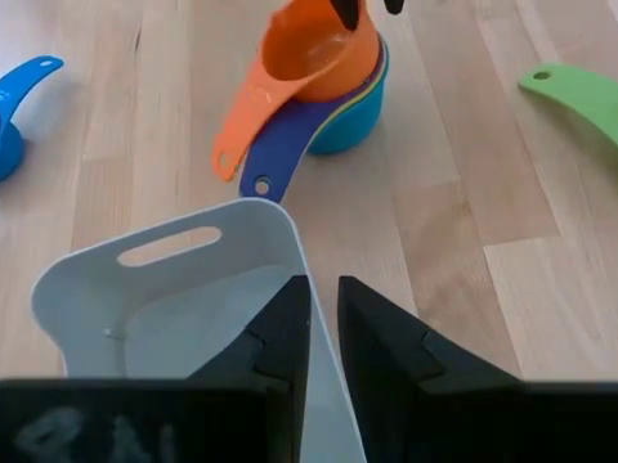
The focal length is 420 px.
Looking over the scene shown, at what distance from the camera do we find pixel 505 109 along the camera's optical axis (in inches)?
11.80

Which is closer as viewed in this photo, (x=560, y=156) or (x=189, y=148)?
(x=560, y=156)

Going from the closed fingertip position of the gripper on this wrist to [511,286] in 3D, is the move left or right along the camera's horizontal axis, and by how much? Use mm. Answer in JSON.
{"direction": "right", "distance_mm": 113}

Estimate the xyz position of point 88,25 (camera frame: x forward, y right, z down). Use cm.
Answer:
(39.8, -21.7, -20.3)

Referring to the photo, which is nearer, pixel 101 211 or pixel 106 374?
pixel 106 374

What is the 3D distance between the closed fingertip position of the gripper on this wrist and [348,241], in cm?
16.7

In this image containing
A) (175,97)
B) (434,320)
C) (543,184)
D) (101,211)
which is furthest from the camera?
(175,97)

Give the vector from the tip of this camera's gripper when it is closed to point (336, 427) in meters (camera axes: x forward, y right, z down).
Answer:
(0.121, 0.010, 0.089)

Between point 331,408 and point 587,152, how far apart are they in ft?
0.750

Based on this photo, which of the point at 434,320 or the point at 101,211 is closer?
the point at 434,320

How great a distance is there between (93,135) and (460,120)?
11.38 inches

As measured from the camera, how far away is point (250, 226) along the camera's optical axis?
22.5cm

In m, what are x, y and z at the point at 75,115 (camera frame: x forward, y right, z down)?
(0.353, -0.203, -0.101)

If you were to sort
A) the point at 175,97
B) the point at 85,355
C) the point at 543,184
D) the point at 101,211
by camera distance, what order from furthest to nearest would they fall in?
the point at 175,97, the point at 101,211, the point at 543,184, the point at 85,355

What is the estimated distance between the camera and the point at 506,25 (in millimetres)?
329

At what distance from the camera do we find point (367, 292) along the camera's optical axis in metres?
0.096

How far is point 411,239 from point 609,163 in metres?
0.135

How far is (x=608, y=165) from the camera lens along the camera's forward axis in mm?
274

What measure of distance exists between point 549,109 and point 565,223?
8.5 centimetres

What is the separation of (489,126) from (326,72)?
0.132m

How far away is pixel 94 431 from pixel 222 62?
362mm

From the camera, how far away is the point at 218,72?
35.0cm

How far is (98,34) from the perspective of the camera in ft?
1.282

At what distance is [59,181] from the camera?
326 millimetres

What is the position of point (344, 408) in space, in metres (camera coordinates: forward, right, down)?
(0.235, 0.019, 0.098)

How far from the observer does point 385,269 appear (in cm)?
26.5

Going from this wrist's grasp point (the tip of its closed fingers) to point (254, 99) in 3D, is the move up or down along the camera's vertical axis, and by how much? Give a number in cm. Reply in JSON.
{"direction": "up", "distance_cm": 9.8}
